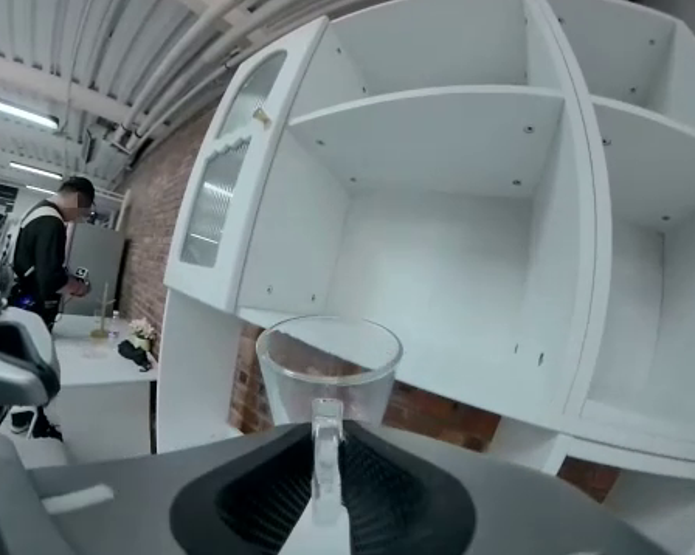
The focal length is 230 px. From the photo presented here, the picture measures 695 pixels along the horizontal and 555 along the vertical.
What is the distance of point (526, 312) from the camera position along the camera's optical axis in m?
0.306

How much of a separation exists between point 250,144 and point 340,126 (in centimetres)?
15.5

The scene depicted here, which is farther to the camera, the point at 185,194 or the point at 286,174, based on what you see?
the point at 185,194

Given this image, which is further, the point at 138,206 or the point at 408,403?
the point at 138,206

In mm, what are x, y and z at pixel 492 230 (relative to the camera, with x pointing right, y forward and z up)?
(273, 412, 95)

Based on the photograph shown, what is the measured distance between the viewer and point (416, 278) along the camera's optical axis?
463 millimetres

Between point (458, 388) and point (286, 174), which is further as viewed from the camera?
point (286, 174)

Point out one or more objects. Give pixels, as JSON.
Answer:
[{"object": "person", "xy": [44, 264]}, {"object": "clear glass cup", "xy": [328, 365]}]

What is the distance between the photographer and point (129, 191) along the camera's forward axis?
224.1cm

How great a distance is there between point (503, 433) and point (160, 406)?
0.757 m

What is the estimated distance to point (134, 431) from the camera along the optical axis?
76.9 centimetres

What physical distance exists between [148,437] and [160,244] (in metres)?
1.208

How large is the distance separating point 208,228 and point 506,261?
0.554m

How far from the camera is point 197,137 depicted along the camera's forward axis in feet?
4.462

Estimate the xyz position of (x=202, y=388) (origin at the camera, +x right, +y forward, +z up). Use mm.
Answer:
(-419, 560, -311)

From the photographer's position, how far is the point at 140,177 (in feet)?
6.977

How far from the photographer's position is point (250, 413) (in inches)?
27.28

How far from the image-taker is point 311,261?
18.40 inches
